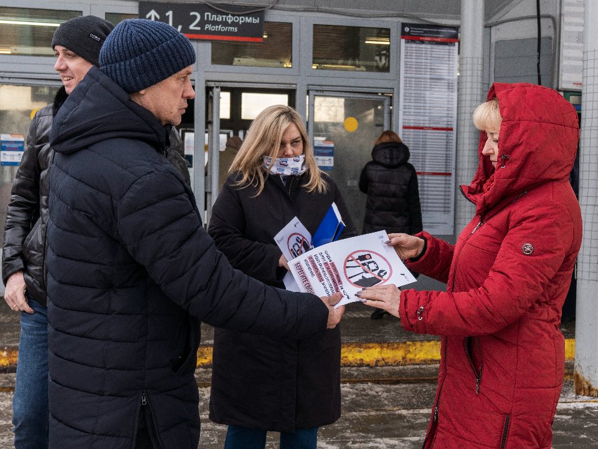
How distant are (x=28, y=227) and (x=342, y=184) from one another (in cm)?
572

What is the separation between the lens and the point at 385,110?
26.6 ft

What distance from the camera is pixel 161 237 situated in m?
1.64

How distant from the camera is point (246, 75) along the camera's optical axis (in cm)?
768

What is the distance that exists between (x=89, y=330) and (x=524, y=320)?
4.52 ft

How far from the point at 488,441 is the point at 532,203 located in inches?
31.6

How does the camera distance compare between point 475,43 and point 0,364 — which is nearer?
point 0,364

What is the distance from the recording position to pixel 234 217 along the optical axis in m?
2.90

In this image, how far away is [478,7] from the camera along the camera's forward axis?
713cm

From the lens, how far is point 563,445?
391 centimetres

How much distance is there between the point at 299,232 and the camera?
2.76 metres

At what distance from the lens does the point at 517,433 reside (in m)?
1.99

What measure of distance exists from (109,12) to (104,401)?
6.78 metres

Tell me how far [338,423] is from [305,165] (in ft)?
7.06

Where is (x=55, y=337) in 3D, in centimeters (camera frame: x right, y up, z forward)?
(-72, -34, 180)

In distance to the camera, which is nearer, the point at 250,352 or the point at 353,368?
the point at 250,352

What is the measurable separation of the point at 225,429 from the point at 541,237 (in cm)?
290

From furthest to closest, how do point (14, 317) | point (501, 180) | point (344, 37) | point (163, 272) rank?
1. point (344, 37)
2. point (14, 317)
3. point (501, 180)
4. point (163, 272)

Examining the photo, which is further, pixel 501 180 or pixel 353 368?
pixel 353 368

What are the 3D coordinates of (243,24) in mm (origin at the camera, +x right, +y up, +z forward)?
(-695, 2523, 7602)

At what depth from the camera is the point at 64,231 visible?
1740 mm

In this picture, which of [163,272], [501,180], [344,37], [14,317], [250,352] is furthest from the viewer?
[344,37]

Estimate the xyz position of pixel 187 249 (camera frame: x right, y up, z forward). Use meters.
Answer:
(-0.31, -0.07, 1.69)
